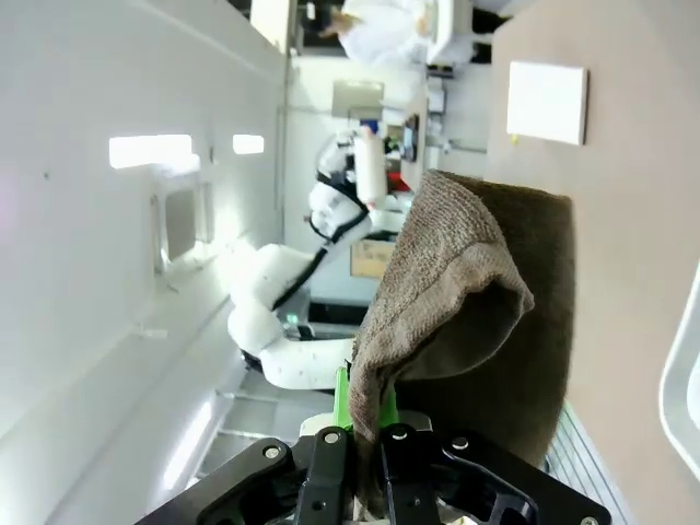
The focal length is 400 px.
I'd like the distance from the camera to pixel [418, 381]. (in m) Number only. 0.135
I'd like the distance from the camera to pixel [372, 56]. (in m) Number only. 2.003
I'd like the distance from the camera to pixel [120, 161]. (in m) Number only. 2.099
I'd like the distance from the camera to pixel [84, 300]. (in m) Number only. 1.860
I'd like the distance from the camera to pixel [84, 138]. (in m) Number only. 1.726
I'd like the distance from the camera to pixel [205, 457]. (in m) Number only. 3.149
